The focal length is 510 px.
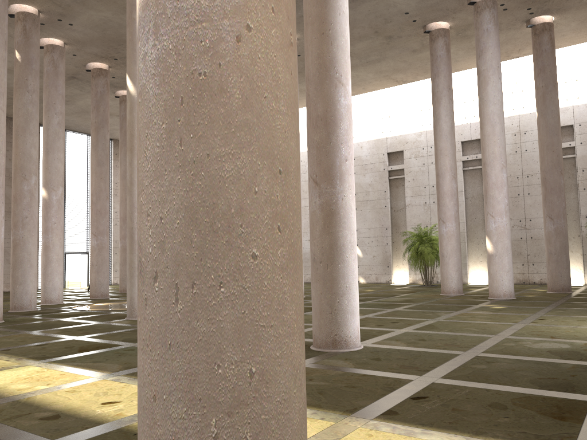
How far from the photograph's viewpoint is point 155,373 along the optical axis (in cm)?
216

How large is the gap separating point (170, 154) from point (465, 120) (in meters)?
26.3

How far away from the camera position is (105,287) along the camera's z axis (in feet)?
73.1

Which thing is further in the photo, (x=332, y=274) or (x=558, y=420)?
(x=332, y=274)

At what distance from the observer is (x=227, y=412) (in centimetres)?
207

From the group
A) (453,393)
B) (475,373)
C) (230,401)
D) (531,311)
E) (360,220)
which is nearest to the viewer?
(230,401)

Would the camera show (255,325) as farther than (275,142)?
No

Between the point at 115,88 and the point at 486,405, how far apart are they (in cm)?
2538

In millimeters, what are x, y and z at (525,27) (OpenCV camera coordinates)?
(9283, -7699, 20351)

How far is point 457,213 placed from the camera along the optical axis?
19283 millimetres

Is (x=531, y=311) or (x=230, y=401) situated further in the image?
(x=531, y=311)

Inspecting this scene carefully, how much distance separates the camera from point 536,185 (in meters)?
24.2

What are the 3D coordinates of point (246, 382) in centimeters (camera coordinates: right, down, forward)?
(-19, 68, 210)

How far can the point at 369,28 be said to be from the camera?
792 inches

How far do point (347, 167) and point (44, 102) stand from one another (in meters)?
16.3

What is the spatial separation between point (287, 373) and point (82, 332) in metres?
10.4

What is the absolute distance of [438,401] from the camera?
521cm

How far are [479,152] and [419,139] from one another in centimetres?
325

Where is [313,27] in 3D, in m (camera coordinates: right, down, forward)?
(0.34, -3.28, 8.67)

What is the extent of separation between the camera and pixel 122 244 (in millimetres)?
26015

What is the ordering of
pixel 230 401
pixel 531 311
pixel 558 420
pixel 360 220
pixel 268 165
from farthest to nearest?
pixel 360 220 → pixel 531 311 → pixel 558 420 → pixel 268 165 → pixel 230 401

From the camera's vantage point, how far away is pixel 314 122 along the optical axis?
28.1 ft

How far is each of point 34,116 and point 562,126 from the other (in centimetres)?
2238
